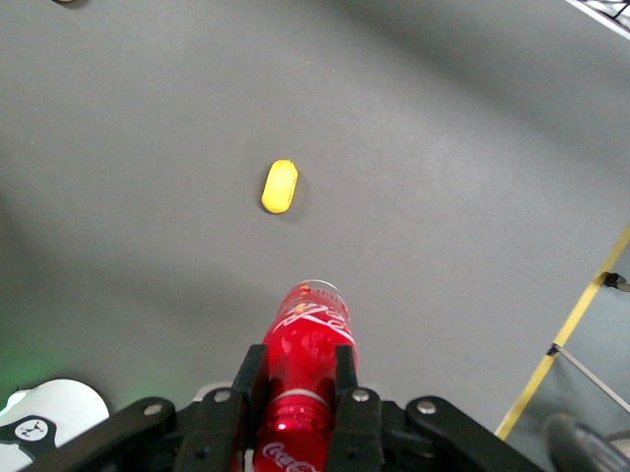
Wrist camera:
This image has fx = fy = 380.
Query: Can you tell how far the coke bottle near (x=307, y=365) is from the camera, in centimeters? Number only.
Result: 14.2
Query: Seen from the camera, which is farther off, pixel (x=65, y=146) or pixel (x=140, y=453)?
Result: pixel (x=65, y=146)
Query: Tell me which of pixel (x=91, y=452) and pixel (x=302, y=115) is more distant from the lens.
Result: pixel (x=302, y=115)
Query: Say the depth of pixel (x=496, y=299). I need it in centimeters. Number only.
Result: 64.2
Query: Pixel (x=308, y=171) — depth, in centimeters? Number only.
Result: 60.8
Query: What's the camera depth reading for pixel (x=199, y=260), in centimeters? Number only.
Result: 61.8
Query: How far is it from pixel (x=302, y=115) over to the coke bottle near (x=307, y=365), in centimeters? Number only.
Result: 51.5
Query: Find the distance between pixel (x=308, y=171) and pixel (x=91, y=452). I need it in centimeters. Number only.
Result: 54.5
